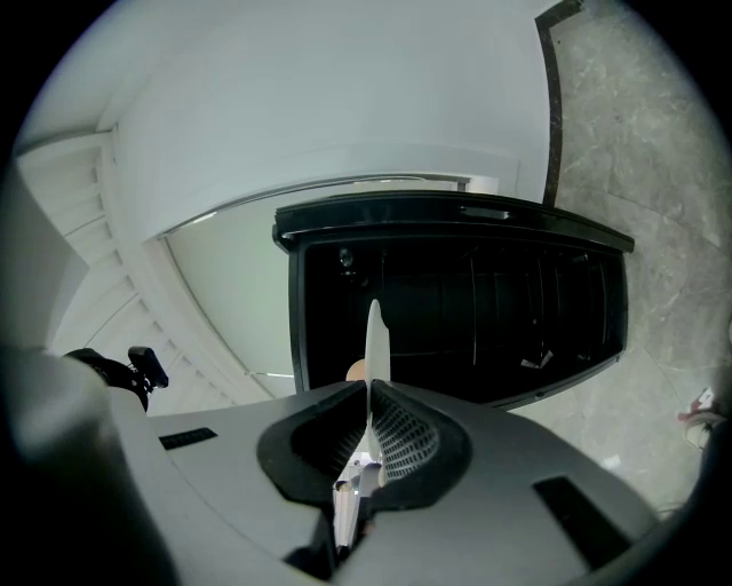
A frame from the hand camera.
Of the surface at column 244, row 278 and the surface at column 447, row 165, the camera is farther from the surface at column 244, row 278.
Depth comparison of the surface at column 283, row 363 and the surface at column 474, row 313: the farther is the surface at column 283, row 363.
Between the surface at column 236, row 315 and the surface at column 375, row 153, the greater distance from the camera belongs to the surface at column 236, row 315.
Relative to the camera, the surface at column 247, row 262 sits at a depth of 114.9 cm.
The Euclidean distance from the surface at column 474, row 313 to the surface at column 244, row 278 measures 156.3 cm.
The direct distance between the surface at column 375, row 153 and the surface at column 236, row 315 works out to 179.2 cm.
